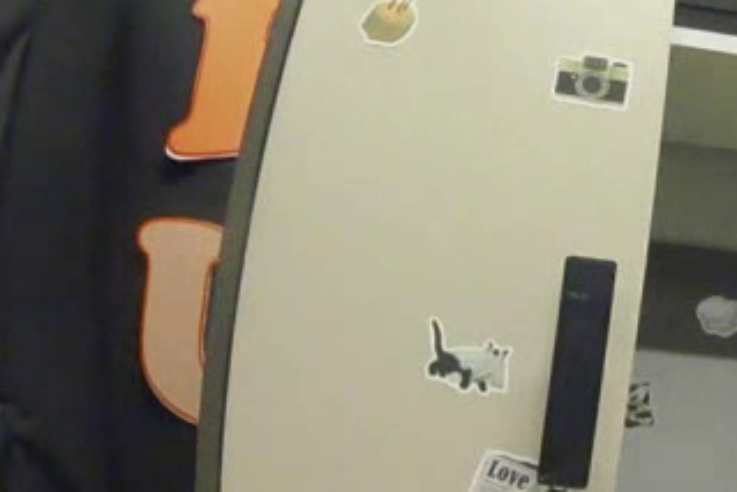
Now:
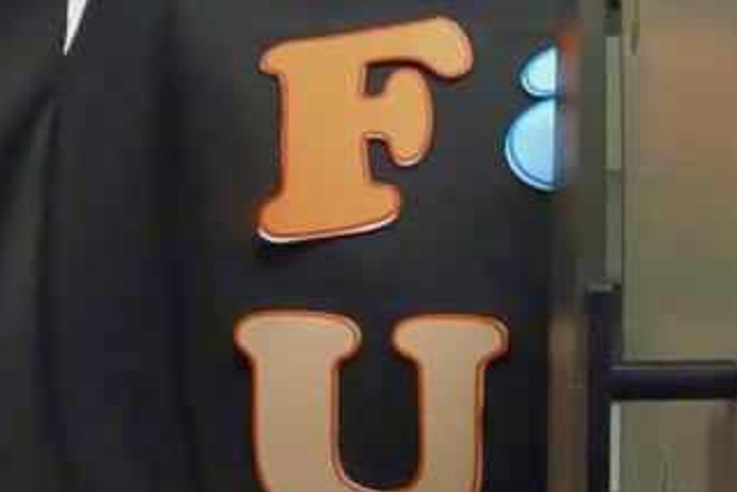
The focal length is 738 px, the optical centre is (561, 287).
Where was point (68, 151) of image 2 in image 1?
[36, 77]
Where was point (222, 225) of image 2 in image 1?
[143, 142]
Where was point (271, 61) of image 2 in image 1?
[201, 6]
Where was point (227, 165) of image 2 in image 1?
[154, 92]
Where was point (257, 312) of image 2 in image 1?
[157, 218]
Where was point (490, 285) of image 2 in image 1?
hidden
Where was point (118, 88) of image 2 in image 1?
[83, 23]
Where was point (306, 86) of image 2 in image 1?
[224, 29]
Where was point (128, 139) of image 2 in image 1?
[83, 70]
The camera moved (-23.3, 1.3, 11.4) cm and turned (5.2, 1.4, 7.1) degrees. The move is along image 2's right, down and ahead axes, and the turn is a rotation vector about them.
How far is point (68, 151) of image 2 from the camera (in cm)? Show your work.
Same point in image 1: (36, 77)
Lens distortion: too large to triangulate
Depth by eye: about 76.0 cm
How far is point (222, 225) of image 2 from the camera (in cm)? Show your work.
Same point in image 1: (143, 142)
Lens distortion: too large to triangulate
Depth by eye: about 77.9 cm
